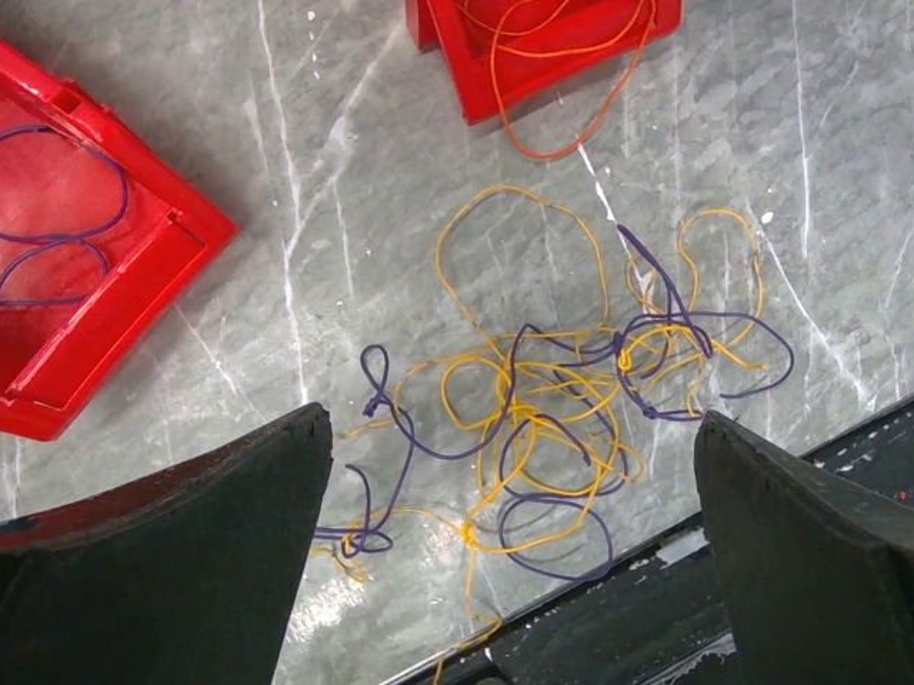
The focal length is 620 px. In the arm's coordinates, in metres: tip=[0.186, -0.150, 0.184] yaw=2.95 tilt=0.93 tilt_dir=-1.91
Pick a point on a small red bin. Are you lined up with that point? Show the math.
Small red bin: at (37, 186)
Spot straight below the gripper: (459, 388)
Error right in the image: about -0.194 m
Error up in the image: about 0.092 m
Image right, in the arm's axes = (cos(yaw), sin(yaw)) = (cos(2.95), sin(2.95)) = (-0.982, 0.190)
Image up, in the arm's axes = (-sin(yaw), cos(yaw)) = (-0.190, -0.982)
Move = error right * image right + error up * image up = -0.194 * (-0.982, 0.190) + 0.092 * (-0.190, -0.982) = (0.173, -0.127) m
New position = tip + move = (0.186, -0.150) + (0.173, -0.127) = (0.359, -0.277) m
Distance to move = sqrt(0.173^2 + (-0.127)^2) = 0.215 m
Lined up (within 0.02 m)? 0.215 >= 0.02, so no
